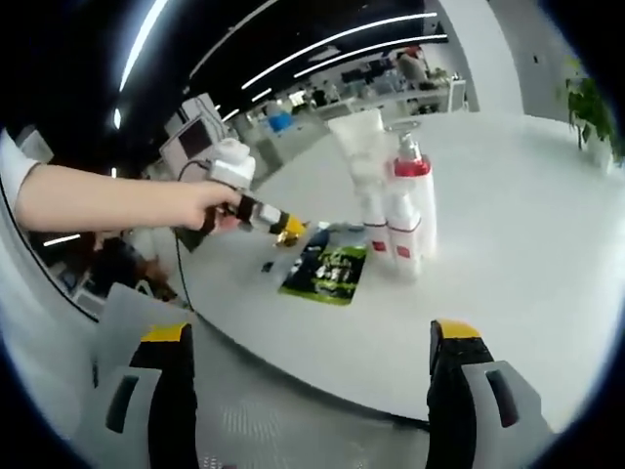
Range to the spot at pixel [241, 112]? Approximately 4.13 meters
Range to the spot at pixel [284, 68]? Approximately 3.58 meters
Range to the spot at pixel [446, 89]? Approximately 1.75 meters
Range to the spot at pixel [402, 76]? Approximately 2.71 meters
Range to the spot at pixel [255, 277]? Approximately 0.36 meters
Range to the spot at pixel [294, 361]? Approximately 0.20 meters
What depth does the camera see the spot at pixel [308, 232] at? Approximately 0.40 meters
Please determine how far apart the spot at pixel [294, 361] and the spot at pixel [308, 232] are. Approximately 0.25 meters
